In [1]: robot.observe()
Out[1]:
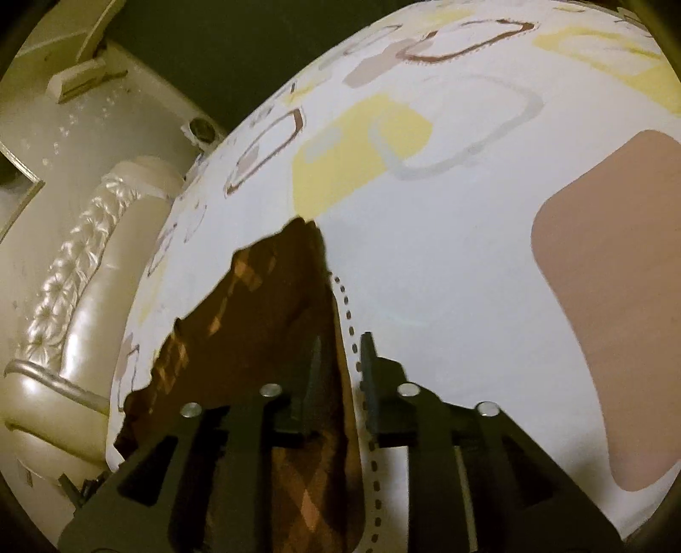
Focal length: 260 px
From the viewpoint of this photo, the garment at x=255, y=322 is 8.4 in away.
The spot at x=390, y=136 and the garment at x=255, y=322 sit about 8.6 in from each other.
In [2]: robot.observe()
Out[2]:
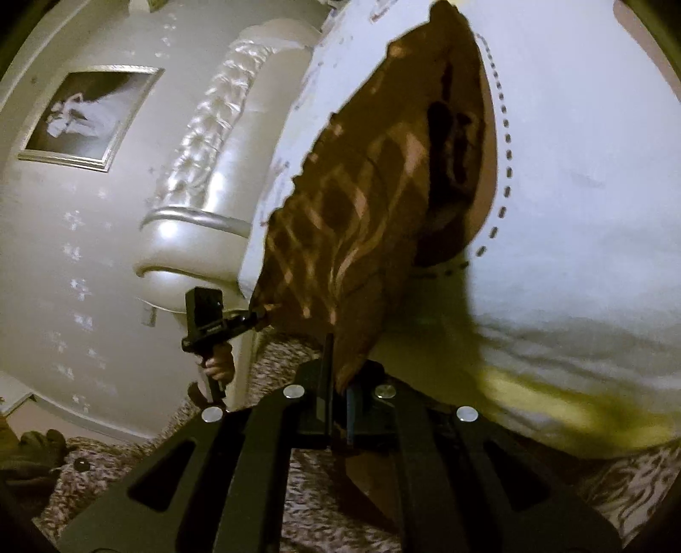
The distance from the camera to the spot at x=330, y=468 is 10.2 in.
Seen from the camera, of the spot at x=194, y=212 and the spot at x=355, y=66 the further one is the spot at x=194, y=212.
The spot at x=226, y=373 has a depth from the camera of 15.3 in.
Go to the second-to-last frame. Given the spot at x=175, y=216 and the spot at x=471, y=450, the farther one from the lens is the spot at x=175, y=216.
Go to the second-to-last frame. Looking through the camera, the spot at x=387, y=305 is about 6.1 in away.
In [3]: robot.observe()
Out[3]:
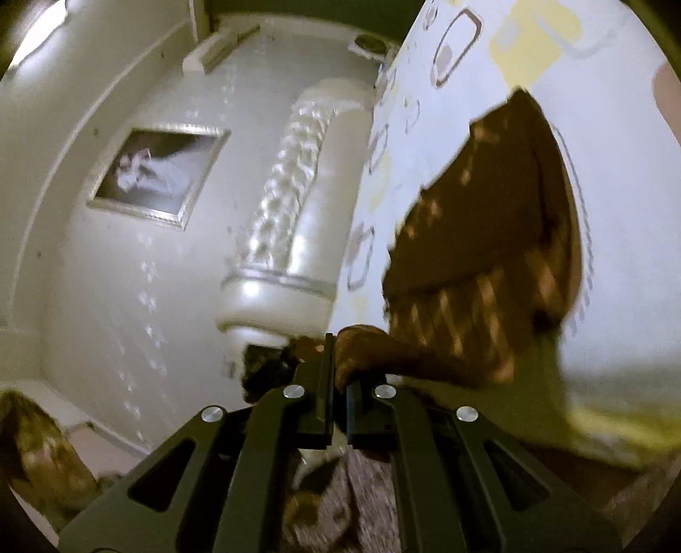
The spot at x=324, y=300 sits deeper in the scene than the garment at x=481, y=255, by 37.5 in.
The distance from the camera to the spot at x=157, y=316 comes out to 53.1 in.
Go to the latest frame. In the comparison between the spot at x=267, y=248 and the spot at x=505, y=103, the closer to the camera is the spot at x=505, y=103.
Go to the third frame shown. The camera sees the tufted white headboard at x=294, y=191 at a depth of 53.8 in.
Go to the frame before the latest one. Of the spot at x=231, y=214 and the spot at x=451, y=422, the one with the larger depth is the spot at x=231, y=214.
